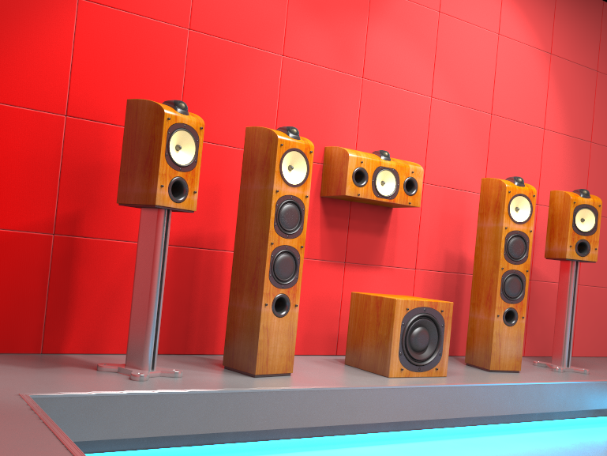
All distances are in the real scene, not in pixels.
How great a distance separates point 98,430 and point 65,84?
1.48 metres

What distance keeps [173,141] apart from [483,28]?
7.99 feet

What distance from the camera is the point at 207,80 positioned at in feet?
10.9

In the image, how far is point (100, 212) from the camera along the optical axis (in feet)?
10.1

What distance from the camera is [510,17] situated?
4393 millimetres

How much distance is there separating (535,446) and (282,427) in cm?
125

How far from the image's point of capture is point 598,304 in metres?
4.92

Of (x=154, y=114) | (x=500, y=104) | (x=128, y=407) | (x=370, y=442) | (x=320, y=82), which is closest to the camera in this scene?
(x=128, y=407)

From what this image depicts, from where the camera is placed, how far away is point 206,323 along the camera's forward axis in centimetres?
333

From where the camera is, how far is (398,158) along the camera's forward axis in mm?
3933

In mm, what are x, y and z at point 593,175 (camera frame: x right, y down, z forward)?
(2039, -366, 4866)

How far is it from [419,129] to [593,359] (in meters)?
2.10

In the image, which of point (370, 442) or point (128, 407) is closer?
point (128, 407)

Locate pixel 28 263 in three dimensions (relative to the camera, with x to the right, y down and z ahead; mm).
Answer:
(-1131, 147, 2909)

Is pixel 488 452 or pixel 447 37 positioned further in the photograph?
pixel 447 37

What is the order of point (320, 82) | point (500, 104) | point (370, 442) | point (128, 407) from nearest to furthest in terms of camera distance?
point (128, 407) < point (370, 442) < point (320, 82) < point (500, 104)

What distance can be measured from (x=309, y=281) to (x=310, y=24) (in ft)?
4.34

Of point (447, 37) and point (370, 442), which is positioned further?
point (447, 37)

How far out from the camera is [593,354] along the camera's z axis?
490cm

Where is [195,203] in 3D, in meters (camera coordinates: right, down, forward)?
(-0.42, -0.09, 2.74)

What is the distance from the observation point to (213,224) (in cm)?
334

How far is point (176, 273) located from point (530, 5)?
9.50ft

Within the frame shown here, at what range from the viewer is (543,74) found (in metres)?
4.57
